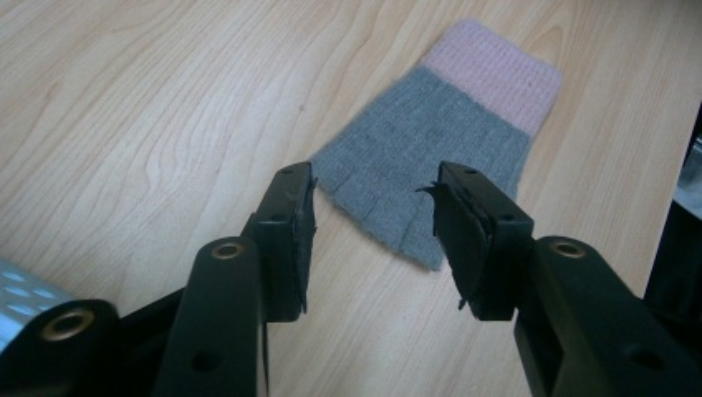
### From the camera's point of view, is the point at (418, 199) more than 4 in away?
yes

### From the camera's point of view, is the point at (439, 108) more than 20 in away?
no

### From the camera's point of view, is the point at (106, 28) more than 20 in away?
no

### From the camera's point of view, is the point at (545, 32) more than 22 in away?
no

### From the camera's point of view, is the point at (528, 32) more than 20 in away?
no

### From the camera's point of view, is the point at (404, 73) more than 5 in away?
yes

